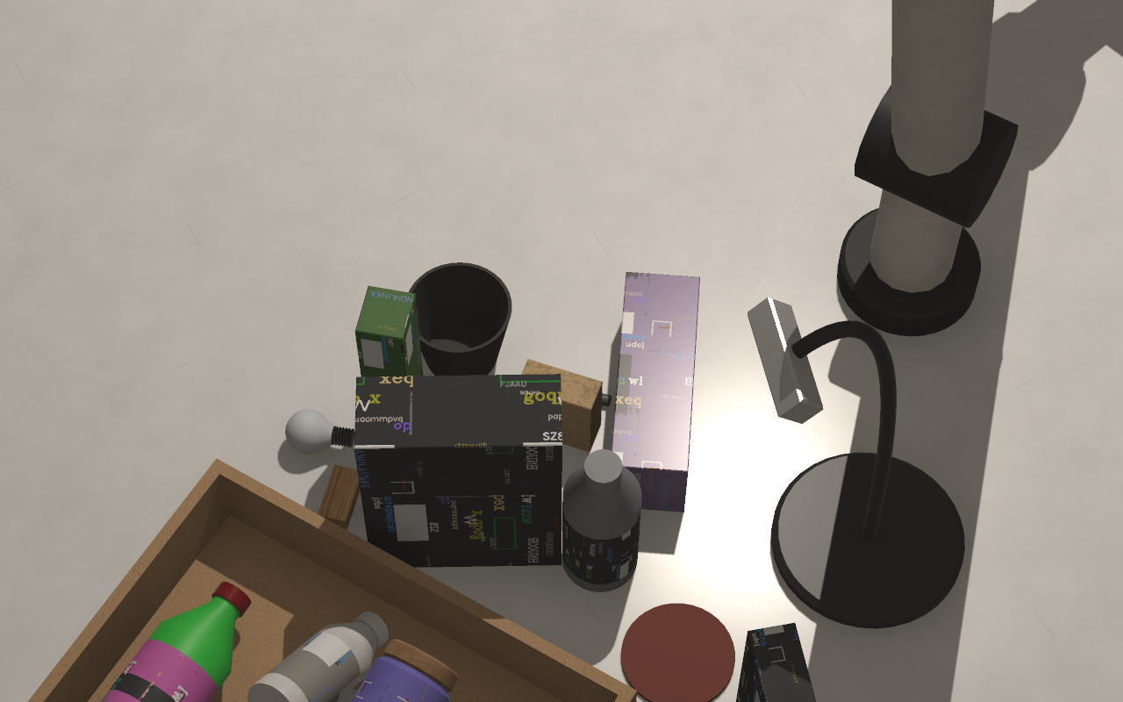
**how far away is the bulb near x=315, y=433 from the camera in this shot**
The image puts the bulb near x=315, y=433 at a depth of 2.00 meters.

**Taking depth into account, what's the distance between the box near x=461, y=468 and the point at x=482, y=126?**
The actual distance between the box near x=461, y=468 and the point at x=482, y=126 is close to 0.49 meters.

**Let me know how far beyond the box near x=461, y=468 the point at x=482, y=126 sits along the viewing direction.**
The difference in camera distance, the point at x=482, y=126 minus the box near x=461, y=468, is 0.39 meters.

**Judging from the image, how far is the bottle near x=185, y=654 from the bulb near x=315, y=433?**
Between the bottle near x=185, y=654 and the bulb near x=315, y=433, the distance is 0.24 meters.

